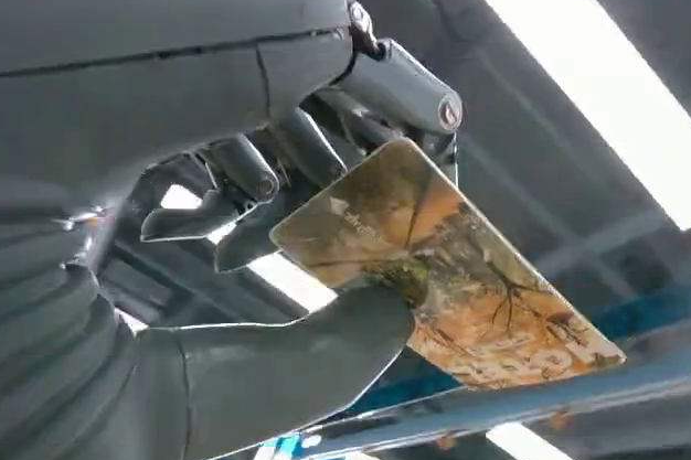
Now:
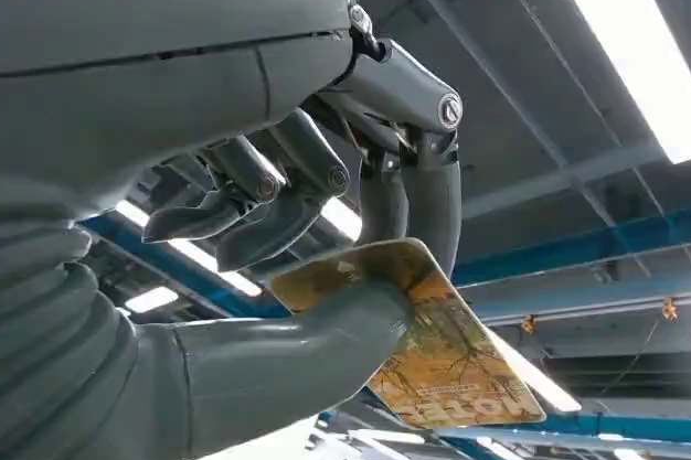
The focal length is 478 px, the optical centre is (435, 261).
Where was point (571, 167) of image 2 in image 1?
[580, 238]
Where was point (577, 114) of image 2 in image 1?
[577, 185]
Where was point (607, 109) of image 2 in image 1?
[608, 177]
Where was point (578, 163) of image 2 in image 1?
[589, 234]
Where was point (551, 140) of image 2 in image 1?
[554, 216]
